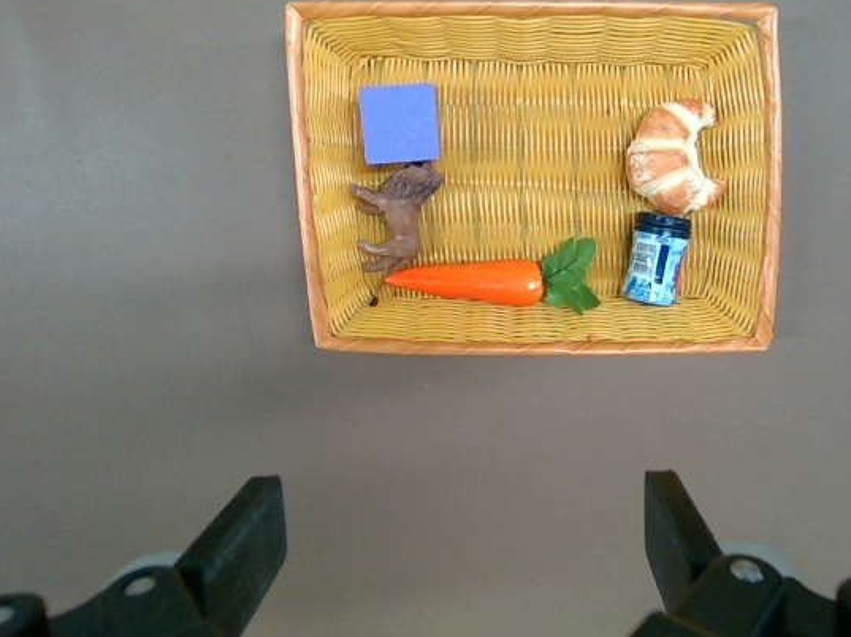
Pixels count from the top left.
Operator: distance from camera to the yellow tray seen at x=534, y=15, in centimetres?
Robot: 48.4
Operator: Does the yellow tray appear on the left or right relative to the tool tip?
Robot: right
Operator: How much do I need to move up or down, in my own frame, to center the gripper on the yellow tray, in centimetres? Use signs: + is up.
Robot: +21.4
